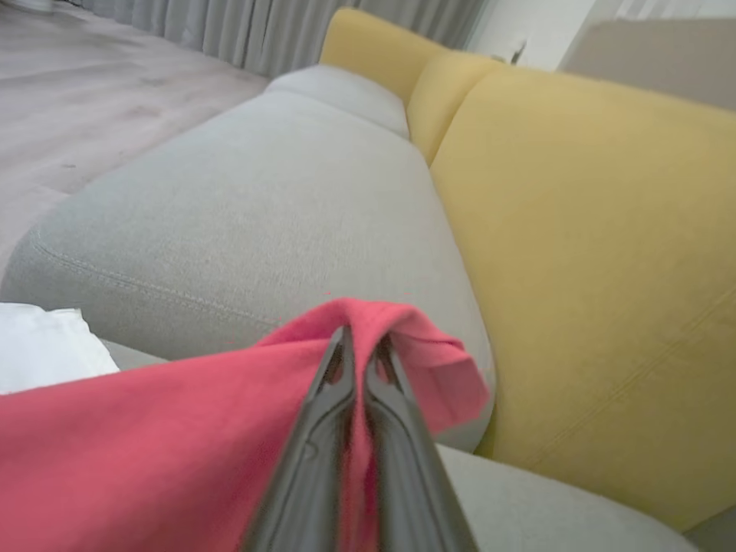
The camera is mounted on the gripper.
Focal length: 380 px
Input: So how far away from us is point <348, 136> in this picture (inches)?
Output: 38.2 in.
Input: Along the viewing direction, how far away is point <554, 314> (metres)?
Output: 0.447 m.
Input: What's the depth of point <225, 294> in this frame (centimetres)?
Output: 37.4 cm.
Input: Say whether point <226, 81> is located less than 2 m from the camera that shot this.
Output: No.
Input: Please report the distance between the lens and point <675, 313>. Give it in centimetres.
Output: 32.9 cm.
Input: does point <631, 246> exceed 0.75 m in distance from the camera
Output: No.
